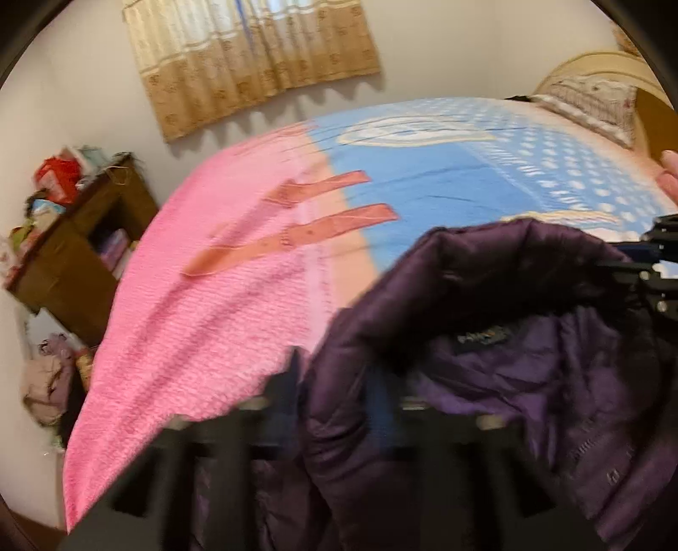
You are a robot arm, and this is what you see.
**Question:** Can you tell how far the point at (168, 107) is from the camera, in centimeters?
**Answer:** approx. 101.5cm

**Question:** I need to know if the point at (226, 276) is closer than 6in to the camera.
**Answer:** no

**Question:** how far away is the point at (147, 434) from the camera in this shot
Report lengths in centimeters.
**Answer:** approx. 14.4cm

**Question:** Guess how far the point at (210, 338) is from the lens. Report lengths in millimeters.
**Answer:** approx. 201mm

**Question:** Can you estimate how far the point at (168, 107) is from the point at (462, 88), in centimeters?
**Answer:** approx. 188.4cm

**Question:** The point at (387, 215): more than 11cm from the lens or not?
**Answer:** yes

